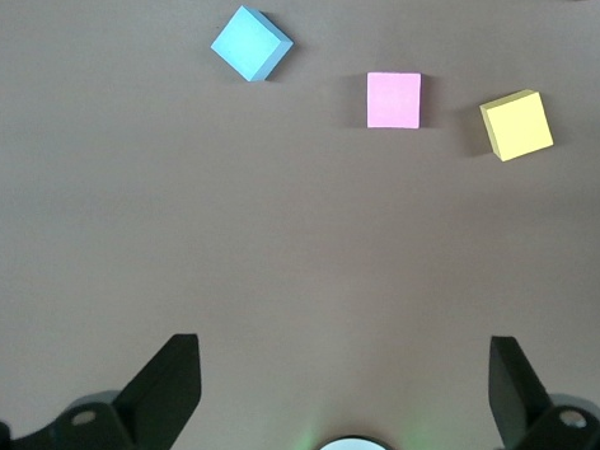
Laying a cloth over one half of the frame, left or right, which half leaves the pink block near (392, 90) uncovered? Left
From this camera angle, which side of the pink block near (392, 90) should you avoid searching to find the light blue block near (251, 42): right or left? Right
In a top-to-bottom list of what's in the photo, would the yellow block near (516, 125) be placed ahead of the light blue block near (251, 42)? No
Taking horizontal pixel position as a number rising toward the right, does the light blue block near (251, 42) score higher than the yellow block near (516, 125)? No
